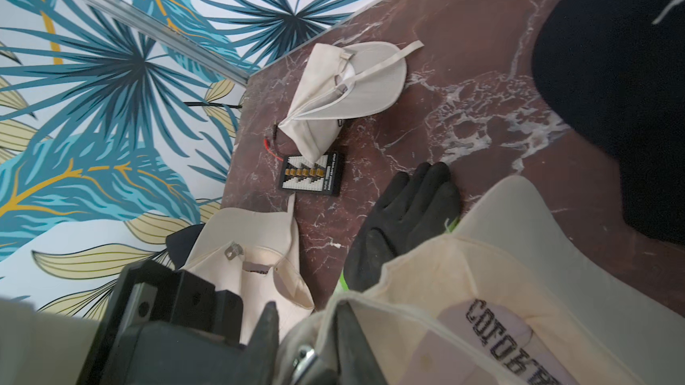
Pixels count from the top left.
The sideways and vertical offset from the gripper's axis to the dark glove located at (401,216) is 116 millimetres right and 115 millimetres down.
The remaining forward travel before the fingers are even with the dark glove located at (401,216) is 205 millimetres.
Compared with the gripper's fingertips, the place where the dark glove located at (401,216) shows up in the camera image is higher.
